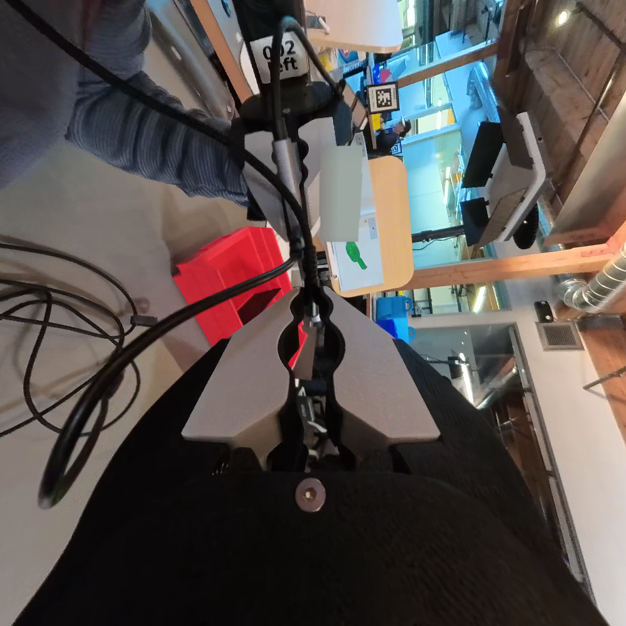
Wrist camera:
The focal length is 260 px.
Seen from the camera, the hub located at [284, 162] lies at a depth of 0.13 meters.
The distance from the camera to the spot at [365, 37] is 0.51 meters.
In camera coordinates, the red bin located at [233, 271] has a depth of 0.58 meters.
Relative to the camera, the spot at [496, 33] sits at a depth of 4.74 meters.
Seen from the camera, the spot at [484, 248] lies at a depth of 4.81 meters.
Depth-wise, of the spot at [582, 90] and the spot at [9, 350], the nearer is the spot at [9, 350].
